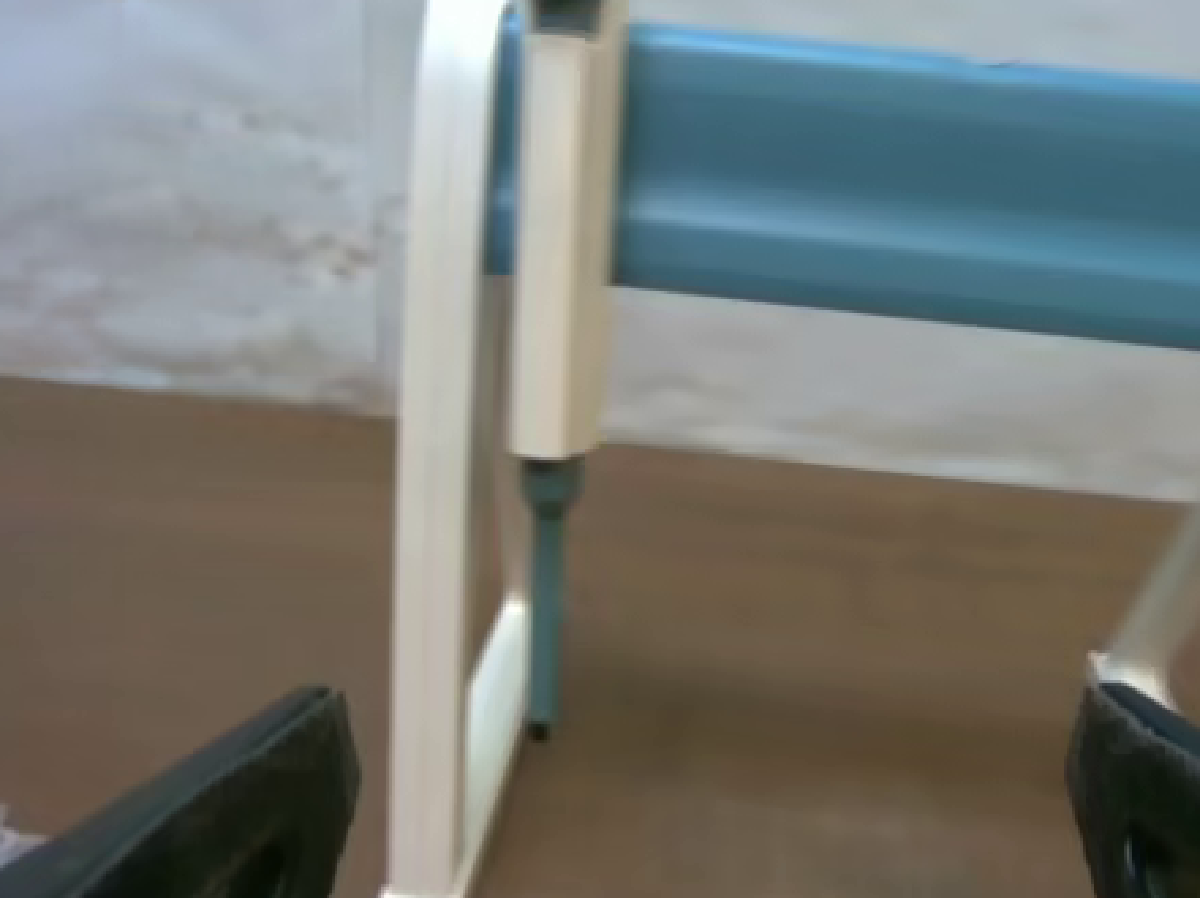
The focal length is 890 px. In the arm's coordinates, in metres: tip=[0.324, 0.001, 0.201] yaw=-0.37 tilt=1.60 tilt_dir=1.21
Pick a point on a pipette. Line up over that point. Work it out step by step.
Pipette: pixel (559, 227)
Where the gripper would land: below the picture
Offset right in the picture ≈ -0.044 m
Offset up in the picture ≈ 0.154 m
Picture right, in the arm's axes = (cos(yaw), sin(yaw)) = (cos(-0.37), sin(-0.37)) = (0.932, -0.362)
Picture up, in the arm's axes = (-sin(yaw), cos(yaw)) = (0.362, 0.932)
Move = offset right × picture right + offset up × picture up = -0.044 × (0.932, -0.362) + 0.154 × (0.362, 0.932) = (0.015, 0.159) m
New position = tip + move = (0.324, 0.001) + (0.015, 0.159) = (0.339, 0.160) m
Distance to move = √(0.015² + 0.159²) = 0.160 m
Lined up already (within 0.02 m)? 0.160 ≥ 0.02, so no
